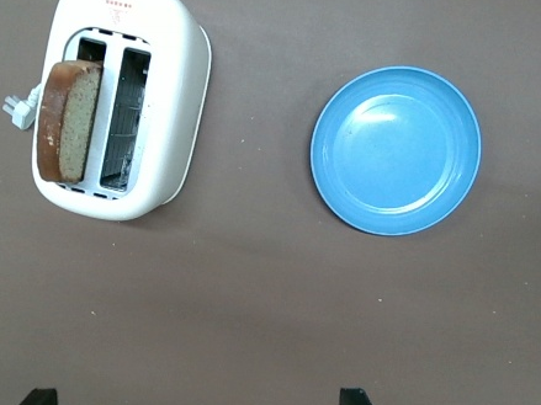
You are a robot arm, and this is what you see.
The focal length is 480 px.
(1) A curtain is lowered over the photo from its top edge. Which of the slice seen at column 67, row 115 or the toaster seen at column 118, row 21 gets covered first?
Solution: the toaster
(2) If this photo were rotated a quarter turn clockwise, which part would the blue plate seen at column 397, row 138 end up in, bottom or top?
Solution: bottom
